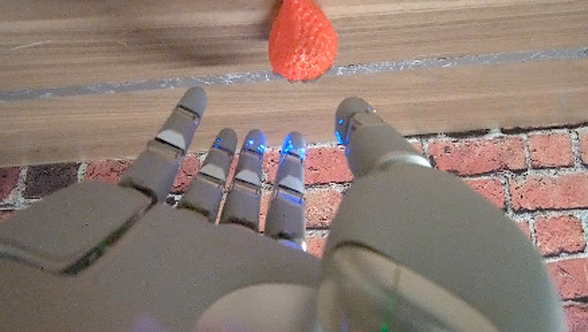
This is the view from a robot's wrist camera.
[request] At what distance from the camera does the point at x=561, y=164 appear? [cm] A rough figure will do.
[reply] 59 cm
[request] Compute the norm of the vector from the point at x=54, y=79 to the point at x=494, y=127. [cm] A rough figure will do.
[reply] 65 cm
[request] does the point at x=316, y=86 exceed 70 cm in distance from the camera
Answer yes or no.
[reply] No
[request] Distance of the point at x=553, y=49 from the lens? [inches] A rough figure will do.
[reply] 11 in
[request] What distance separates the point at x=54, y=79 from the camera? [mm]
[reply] 215 mm
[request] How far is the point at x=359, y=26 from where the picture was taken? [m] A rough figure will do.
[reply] 0.20 m
